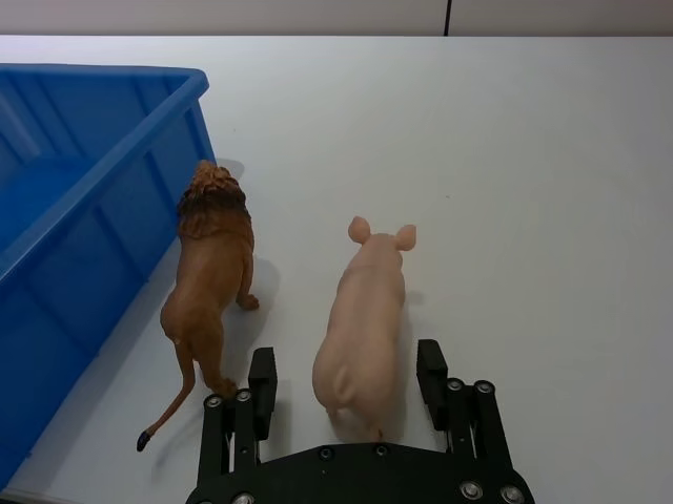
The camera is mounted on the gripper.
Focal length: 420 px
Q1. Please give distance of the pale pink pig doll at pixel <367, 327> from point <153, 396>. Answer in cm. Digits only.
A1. 11.0

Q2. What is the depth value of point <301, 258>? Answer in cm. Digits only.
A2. 24.6

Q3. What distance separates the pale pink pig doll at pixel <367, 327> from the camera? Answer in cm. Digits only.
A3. 15.8

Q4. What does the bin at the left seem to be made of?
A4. It seems to be made of plastic.

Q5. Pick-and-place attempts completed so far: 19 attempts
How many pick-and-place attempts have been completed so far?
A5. 19 attempts

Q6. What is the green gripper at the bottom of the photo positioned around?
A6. The gripper is black, not green, and its jaws are on either side of the toy pig's rear end.

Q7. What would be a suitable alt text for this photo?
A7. Two toy animals stand on a white surface beside a bin, with a black gripper in the foreground.

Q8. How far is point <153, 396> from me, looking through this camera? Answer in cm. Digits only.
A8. 19.2

